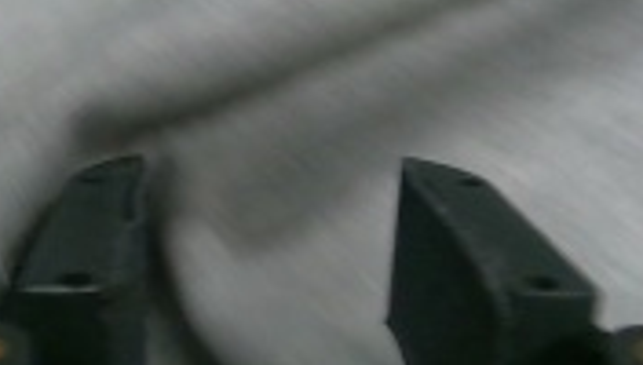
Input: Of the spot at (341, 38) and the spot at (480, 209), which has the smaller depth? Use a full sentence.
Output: Between the spot at (480, 209) and the spot at (341, 38), the nearer to the camera turns out to be the spot at (480, 209).
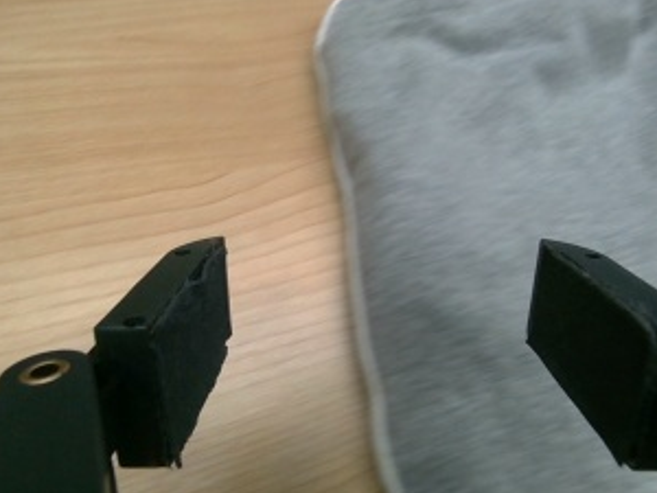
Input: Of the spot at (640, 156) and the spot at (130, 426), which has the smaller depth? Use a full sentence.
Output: Between the spot at (130, 426) and the spot at (640, 156), the nearer to the camera turns out to be the spot at (130, 426).
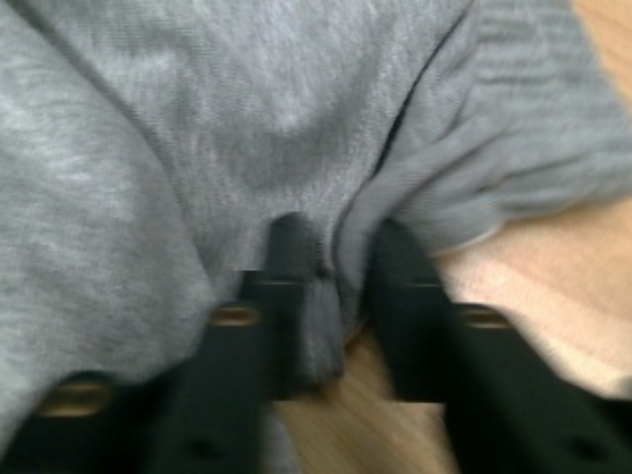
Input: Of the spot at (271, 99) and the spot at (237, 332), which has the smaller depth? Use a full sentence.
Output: Between the spot at (237, 332) and the spot at (271, 99), the nearer to the camera turns out to be the spot at (237, 332).
